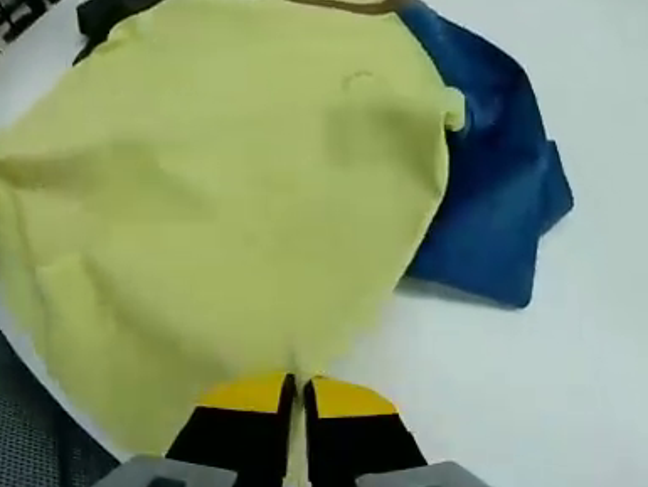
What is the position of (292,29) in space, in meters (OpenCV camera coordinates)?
(-0.023, -0.174, 0.251)

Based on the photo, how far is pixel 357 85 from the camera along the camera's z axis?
0.713ft

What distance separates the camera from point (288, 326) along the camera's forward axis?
0.152 m

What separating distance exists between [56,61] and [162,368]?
0.369m

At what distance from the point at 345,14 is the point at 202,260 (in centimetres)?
24.0

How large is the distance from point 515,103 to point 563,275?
11.2cm

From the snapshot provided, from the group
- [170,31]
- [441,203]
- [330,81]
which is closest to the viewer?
[441,203]

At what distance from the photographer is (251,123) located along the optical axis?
20.3 centimetres

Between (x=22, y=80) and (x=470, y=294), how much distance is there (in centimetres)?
49.1

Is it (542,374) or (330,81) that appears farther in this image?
(330,81)

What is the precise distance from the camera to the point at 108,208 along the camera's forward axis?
18.4cm

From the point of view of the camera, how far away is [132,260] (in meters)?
0.168

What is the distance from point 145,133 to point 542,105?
0.949 feet

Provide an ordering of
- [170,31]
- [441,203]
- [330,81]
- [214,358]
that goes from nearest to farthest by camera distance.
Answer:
[214,358] → [441,203] → [330,81] → [170,31]

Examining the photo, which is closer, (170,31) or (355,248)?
(355,248)

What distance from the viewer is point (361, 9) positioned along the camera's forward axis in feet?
0.862

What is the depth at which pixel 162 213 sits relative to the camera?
18.1 centimetres

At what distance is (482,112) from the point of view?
202mm

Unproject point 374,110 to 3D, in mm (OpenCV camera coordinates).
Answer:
(27, -68, 174)

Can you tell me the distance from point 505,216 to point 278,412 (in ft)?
0.472

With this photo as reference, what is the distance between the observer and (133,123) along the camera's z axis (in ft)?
0.665

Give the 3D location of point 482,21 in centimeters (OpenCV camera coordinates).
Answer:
(15.8, -20.6, 26.7)
